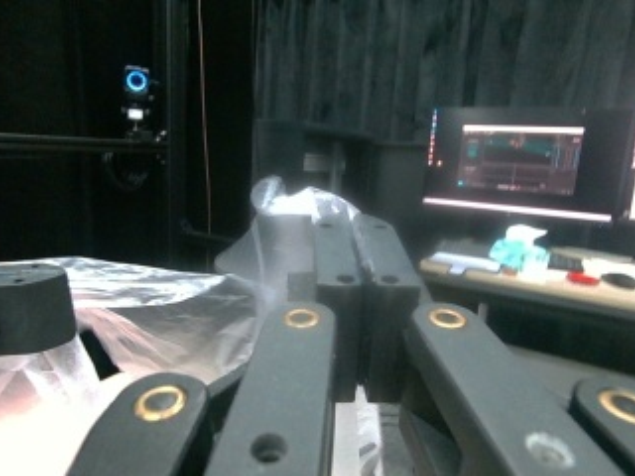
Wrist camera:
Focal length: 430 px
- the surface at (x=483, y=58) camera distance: 1.7 m
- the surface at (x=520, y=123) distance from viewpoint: 1.4 m
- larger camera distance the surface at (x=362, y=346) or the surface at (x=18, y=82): the surface at (x=18, y=82)
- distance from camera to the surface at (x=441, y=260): 1.3 m
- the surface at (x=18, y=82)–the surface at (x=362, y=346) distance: 1.4 m
